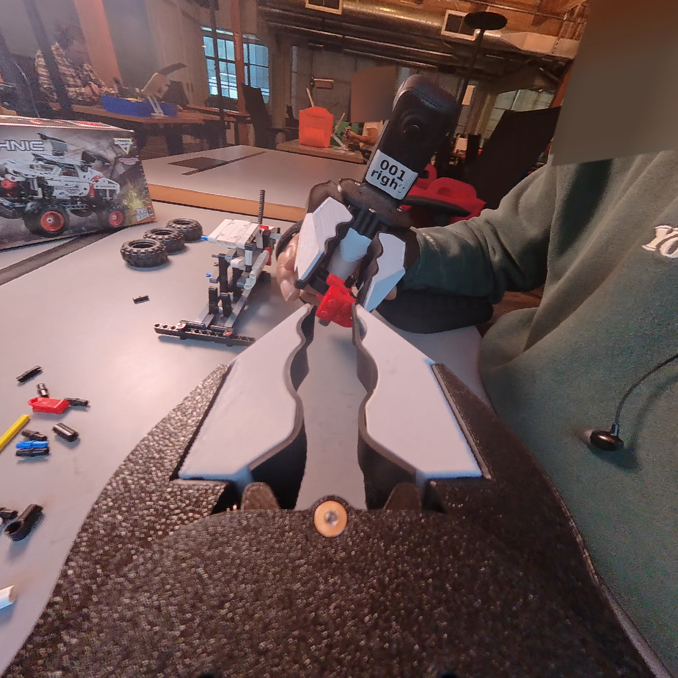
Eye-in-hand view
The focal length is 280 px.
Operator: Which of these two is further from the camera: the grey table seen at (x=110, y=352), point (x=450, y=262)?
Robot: Looking at the grey table seen at (x=110, y=352) and point (x=450, y=262), the one further back is point (x=450, y=262).
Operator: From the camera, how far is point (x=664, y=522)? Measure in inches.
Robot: Along the camera's viewing axis, point (x=664, y=522) is 6.0 in out.
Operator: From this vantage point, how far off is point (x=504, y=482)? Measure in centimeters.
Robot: The range from the camera to point (x=504, y=482) is 6.2 cm.
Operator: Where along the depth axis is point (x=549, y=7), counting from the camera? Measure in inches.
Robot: The depth of point (x=549, y=7) is 177.5 in.
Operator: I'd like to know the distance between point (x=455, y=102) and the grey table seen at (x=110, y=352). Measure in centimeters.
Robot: Straight-line distance, point (x=455, y=102) to the grey table seen at (x=110, y=352): 35.1 cm.
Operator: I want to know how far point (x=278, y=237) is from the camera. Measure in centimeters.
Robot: In this image, the depth of point (x=278, y=237) is roughly 41.0 cm.
